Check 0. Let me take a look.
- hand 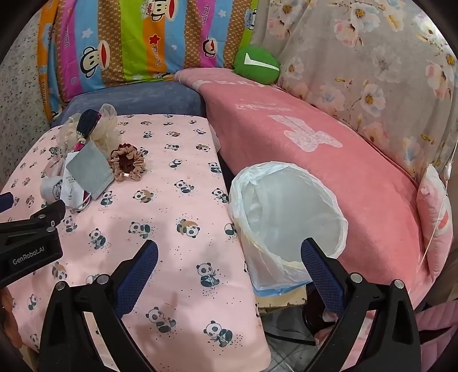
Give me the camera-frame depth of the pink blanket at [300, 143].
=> I'd say 46.4 cm.
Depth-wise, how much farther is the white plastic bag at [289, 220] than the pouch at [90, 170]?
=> 21.8 cm.
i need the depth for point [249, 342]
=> About 15.9 cm.
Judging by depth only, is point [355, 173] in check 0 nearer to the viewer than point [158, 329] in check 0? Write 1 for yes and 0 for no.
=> 0
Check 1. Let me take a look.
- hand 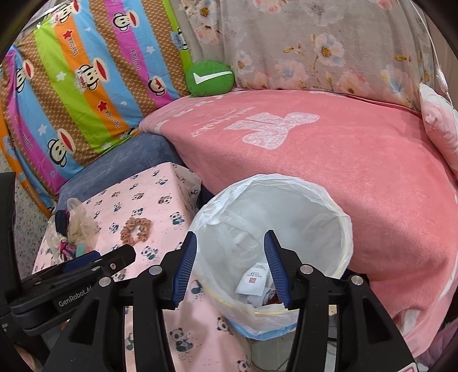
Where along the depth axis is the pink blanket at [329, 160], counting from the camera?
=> Estimated at 31.3 cm.
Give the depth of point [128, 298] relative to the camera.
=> About 6.2 cm from the camera.
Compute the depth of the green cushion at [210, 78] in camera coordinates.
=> About 105.1 cm from the camera.
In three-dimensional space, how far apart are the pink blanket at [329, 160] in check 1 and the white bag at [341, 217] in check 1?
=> My estimate is 13.1 cm.
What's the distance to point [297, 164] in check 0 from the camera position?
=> Close to 42.6 cm.
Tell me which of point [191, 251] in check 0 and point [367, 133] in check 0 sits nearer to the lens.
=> Point [191, 251] in check 0, by the look of it.
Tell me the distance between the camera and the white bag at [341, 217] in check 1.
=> 23.7 cm or so.
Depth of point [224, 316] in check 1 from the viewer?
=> Maybe 19.2 cm.
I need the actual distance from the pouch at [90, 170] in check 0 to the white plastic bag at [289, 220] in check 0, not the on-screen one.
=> 48.4 cm or so.
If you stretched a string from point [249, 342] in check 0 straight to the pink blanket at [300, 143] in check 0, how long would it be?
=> About 47.9 cm apart.
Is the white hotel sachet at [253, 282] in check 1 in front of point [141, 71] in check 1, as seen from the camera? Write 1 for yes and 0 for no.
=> 1
